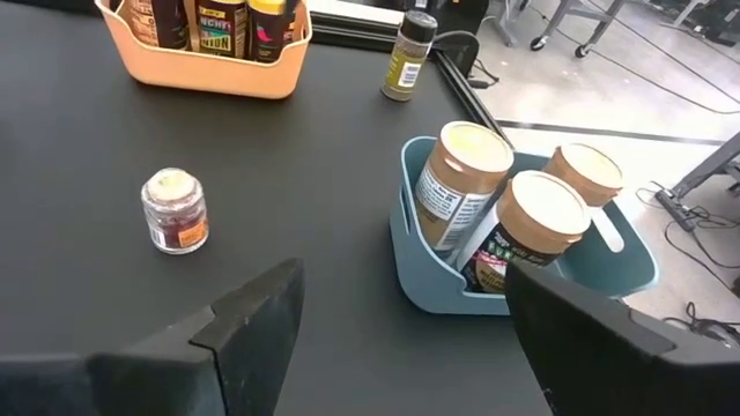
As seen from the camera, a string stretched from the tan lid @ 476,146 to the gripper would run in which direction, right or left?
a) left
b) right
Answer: a
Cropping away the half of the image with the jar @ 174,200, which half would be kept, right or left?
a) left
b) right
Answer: b
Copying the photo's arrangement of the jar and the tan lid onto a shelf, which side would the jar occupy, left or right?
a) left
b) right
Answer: a
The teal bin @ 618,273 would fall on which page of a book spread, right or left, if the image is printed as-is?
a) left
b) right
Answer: b
